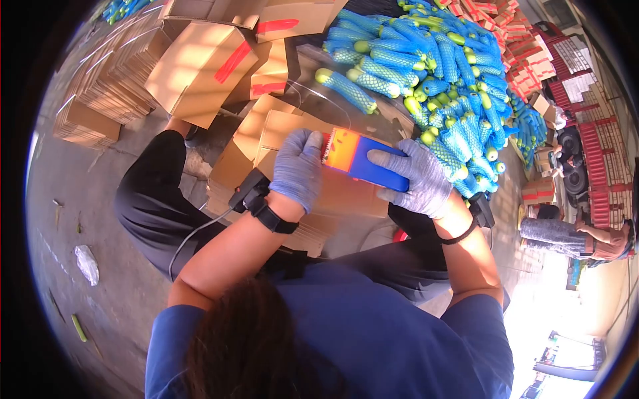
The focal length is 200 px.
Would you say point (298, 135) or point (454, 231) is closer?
point (298, 135)

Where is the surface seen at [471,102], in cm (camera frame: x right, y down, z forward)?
(69.0, -51.7, 78.8)

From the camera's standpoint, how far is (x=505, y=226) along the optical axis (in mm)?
1224

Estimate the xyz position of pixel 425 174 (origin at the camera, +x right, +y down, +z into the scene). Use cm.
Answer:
(13.2, -4.4, 28.3)

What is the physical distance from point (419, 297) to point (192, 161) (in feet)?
2.79

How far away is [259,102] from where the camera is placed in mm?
601

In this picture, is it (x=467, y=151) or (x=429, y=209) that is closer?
(x=429, y=209)

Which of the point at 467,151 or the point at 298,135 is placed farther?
the point at 467,151

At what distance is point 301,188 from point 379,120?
0.76m

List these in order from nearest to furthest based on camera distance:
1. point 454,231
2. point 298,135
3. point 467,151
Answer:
point 298,135 → point 454,231 → point 467,151

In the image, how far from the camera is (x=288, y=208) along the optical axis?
0.26 meters

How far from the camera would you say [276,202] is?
254mm

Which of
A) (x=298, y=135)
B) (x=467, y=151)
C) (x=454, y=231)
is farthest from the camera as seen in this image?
(x=467, y=151)

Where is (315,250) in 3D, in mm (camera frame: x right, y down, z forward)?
(-75, 163, 694)

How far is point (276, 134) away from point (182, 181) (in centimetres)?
49.1

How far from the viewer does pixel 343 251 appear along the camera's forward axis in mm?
767

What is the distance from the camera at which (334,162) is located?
0.904 ft

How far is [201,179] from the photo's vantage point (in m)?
0.62

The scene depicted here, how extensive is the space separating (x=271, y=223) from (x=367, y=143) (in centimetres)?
17.1

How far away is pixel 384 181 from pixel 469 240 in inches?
7.48

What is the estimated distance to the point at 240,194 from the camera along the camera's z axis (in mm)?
266

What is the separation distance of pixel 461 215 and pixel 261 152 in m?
0.37

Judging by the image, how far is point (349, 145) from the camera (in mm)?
276
